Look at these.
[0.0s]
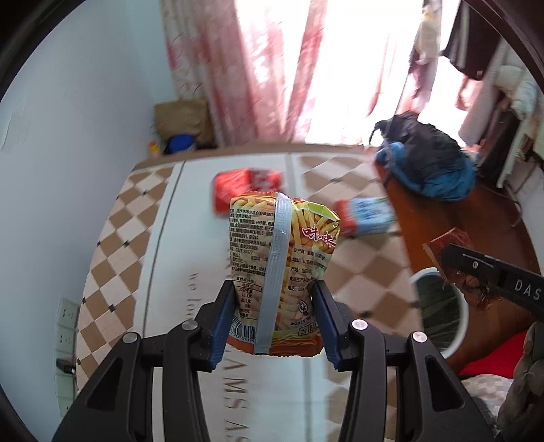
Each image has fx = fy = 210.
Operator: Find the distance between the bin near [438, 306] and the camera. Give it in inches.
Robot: 18.5 inches.
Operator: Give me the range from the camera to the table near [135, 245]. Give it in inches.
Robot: 12.1 inches.
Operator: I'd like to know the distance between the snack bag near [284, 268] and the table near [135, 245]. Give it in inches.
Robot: 12.5 inches.
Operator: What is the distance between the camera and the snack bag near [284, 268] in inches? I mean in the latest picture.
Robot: 4.2 inches.
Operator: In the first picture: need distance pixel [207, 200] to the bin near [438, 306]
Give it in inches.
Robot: 28.0 inches.
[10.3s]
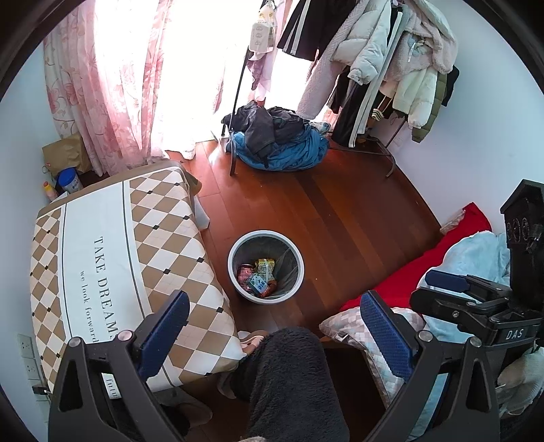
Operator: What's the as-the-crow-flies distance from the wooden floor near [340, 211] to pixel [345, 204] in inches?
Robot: 3.3 inches.
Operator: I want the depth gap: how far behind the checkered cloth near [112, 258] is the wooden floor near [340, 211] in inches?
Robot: 34.5 inches.
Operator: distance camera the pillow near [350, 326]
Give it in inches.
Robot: 21.0 inches.
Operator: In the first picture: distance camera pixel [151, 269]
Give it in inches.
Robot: 11.2 inches.
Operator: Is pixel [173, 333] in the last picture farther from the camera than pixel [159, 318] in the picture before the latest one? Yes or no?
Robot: No.
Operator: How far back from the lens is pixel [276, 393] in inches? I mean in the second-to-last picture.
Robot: 7.7 inches.
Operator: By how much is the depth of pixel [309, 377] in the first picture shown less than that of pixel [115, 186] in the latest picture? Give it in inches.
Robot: 11.0 inches.
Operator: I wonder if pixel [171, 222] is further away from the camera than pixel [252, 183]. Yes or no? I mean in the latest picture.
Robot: No.
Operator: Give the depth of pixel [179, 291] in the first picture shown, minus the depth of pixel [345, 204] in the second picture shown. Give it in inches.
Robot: -41.0 inches.
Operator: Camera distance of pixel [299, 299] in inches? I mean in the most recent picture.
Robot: 36.1 inches.
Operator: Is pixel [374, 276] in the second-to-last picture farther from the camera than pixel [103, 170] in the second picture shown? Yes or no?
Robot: No.
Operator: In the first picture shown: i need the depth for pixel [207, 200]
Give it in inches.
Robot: 13.9 inches.
